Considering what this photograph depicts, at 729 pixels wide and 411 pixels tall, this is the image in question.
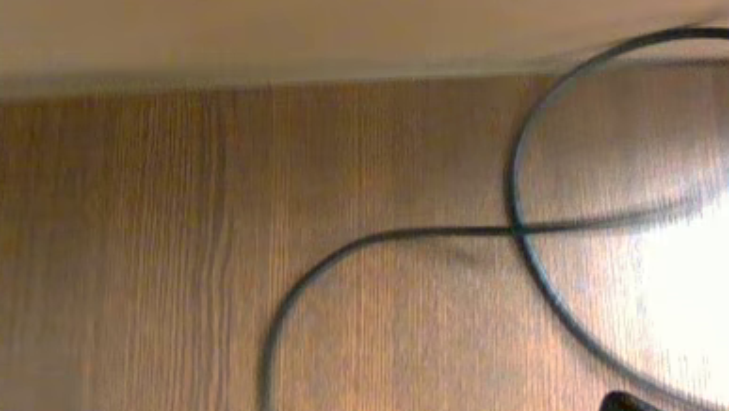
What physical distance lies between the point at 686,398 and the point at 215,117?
1.066 ft

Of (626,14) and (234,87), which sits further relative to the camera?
(234,87)

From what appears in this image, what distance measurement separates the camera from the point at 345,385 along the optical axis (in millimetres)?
368

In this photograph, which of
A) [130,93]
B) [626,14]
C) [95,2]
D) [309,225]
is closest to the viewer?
[95,2]

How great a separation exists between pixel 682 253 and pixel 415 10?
206 millimetres

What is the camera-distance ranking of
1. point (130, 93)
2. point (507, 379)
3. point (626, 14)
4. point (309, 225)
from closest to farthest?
point (626, 14) → point (507, 379) → point (309, 225) → point (130, 93)

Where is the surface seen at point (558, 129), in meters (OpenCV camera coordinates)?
(0.116, -0.046, 0.384)

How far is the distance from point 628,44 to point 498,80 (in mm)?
74

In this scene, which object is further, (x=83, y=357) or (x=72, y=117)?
(x=72, y=117)

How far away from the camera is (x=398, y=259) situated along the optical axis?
1.241 ft

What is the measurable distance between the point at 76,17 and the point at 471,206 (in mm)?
251

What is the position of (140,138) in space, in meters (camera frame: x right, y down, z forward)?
(-0.154, -0.046, 0.406)

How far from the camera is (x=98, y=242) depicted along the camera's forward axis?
0.396 metres

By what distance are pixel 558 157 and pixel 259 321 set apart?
208mm

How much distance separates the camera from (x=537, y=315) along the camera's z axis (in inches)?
14.44

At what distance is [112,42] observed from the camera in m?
0.346

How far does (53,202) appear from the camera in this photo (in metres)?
0.403

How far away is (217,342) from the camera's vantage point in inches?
14.89

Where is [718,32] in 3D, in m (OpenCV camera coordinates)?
(0.193, -0.095, 0.355)

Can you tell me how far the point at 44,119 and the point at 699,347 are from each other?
17.31 inches

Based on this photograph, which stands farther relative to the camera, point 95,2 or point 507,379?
point 507,379

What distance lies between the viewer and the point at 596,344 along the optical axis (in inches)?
14.26

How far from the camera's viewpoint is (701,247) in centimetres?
36.7
